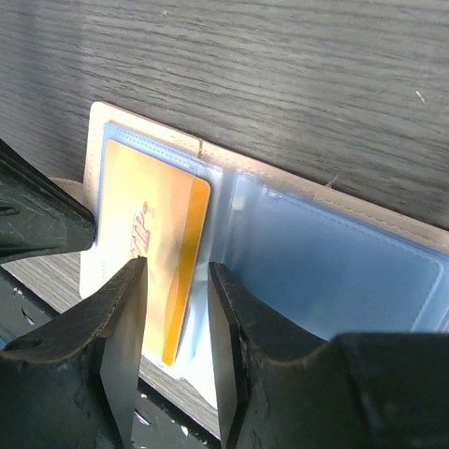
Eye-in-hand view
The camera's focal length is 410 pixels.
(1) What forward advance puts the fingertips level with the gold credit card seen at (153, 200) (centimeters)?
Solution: 2.7 cm
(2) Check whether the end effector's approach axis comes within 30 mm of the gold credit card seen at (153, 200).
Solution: yes
